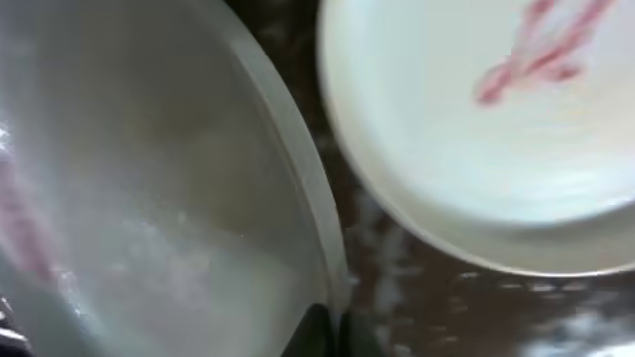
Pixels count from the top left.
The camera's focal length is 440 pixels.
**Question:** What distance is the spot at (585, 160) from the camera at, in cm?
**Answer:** Roughly 17.8 cm.

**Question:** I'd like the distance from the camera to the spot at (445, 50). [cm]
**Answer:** It's about 17.6 cm away.

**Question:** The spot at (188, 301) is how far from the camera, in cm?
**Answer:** Estimated at 15.4 cm.

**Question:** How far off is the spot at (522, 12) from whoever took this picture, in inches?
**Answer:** Approximately 6.6 in.

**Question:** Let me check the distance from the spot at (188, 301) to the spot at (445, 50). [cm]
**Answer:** Straight line: 13.8 cm.

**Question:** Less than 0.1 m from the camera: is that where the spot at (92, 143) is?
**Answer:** no

